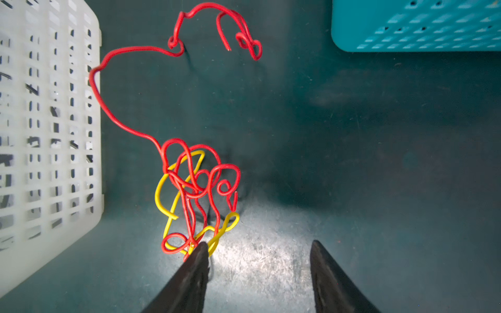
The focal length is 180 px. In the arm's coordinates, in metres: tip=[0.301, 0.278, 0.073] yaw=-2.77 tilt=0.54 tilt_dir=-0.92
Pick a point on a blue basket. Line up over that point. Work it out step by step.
Blue basket: at (373, 25)
Going straight down, the gripper lands at: (268, 217)
Gap right in the picture ≈ 0.065 m
Gap up in the picture ≈ 0.117 m
Picture right, in the arm's axes = (cos(yaw), sin(yaw)) = (cos(-2.77), sin(-2.77)) = (-0.932, -0.363)
Picture up, in the arm's axes = (-sin(yaw), cos(yaw)) = (0.363, -0.932)
Move = gap right × picture right + gap up × picture up = 0.065 × (-0.932, -0.363) + 0.117 × (0.363, -0.932) = (-0.018, -0.133) m
Goal = tip + move = (0.301, 0.278) + (-0.018, -0.133) = (0.283, 0.145) m
Length of the move = √((-0.018)² + (-0.133)²) = 0.134 m
Lined up to begin with (within 0.02 m)? 0.134 ≥ 0.02, so no
